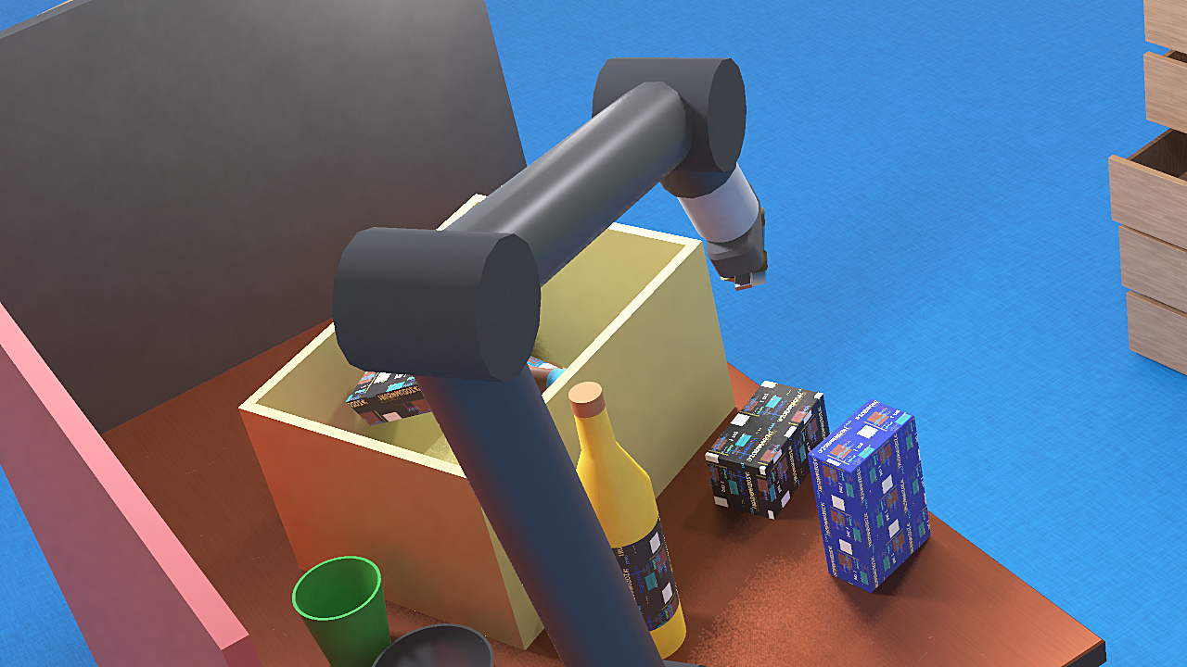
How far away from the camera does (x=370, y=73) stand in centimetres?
239.4

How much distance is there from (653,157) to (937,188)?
2.413m

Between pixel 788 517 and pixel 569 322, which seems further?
pixel 569 322

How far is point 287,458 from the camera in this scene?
200.9cm

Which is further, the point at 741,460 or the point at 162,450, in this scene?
the point at 162,450

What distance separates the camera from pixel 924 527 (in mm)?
1967

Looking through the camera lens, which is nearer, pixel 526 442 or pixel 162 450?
pixel 526 442

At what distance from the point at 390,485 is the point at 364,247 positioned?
69.6 cm

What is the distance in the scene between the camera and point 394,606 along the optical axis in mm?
2055

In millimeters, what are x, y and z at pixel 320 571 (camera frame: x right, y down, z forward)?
(-268, 234, 1986)

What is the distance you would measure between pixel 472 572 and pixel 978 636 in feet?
1.571

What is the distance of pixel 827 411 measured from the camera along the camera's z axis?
11.100 feet

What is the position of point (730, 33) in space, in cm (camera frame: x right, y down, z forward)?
(30.6, -67.2, 452.7)

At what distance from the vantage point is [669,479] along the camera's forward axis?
2.123 meters

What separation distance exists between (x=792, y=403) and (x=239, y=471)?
25.44 inches

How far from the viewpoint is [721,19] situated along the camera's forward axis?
4.590 m

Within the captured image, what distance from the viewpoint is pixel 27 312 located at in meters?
2.288
